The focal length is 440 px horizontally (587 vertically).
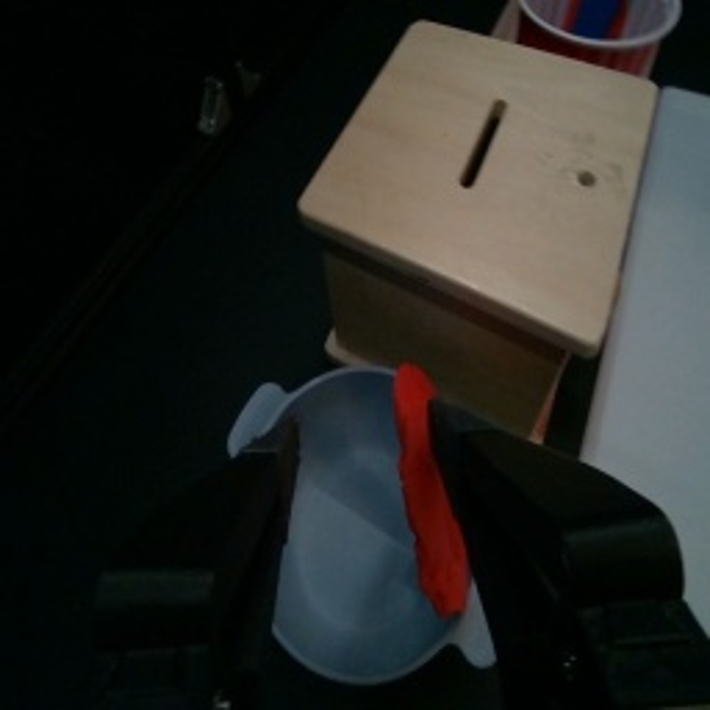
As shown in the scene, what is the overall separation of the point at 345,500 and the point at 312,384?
6.3 centimetres

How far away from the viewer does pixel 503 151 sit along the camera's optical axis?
9.12 inches

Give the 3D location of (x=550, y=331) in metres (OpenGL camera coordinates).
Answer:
(0.085, 0.010, -0.189)

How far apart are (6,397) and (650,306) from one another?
0.466 metres

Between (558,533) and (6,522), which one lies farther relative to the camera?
(6,522)

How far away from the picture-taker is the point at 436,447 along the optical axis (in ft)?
0.457

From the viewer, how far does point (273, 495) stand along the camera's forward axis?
0.369 feet

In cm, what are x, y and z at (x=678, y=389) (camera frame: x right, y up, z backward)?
(19.4, -1.3, -25.9)

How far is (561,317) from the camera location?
188mm

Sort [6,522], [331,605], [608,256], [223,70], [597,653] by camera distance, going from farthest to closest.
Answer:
[223,70]
[6,522]
[331,605]
[608,256]
[597,653]

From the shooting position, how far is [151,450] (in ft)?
0.986

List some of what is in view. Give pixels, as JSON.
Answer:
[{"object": "red dough ring", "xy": [428, 558]}]

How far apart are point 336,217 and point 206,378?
15.3 centimetres

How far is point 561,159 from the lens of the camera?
0.740 ft

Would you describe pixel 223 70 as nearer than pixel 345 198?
No

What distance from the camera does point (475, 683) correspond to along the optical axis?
0.748 ft

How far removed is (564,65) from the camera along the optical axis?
254 mm

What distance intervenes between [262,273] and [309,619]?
0.676ft
